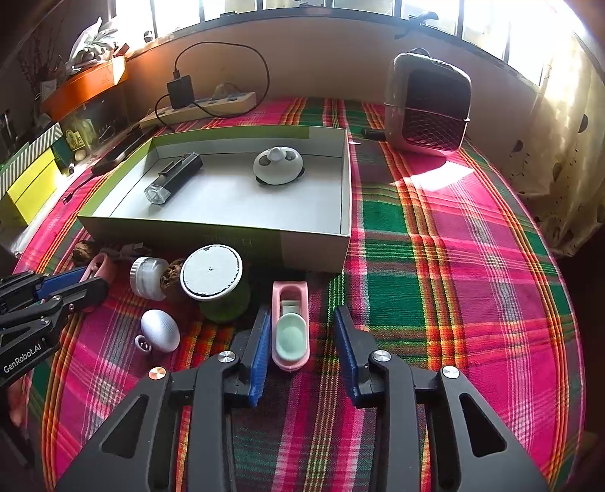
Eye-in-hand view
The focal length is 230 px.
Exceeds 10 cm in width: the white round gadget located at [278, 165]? no
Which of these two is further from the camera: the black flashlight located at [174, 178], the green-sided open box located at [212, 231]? black flashlight
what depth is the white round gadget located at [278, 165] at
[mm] 195
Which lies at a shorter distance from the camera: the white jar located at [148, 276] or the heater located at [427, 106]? white jar
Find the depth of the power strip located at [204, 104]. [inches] 14
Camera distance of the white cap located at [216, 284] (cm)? 11
